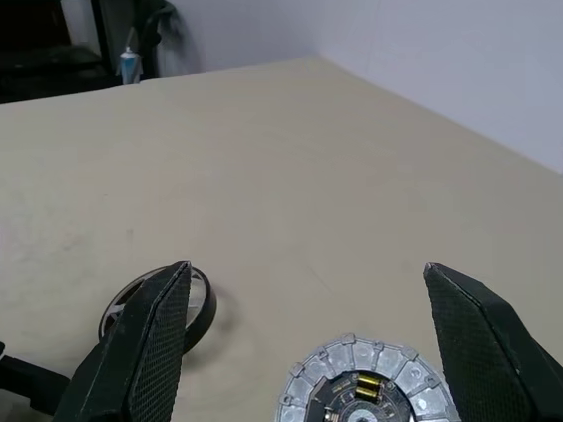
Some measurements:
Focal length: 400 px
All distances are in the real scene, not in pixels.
pixel 57,232–pixel 246,374 distance ... 9.1 inches
Euclidean distance pixel 334,254 to pixel 31,197 ... 12.4 inches
deeper of pixel 442,339 and pixel 57,232 ... pixel 57,232
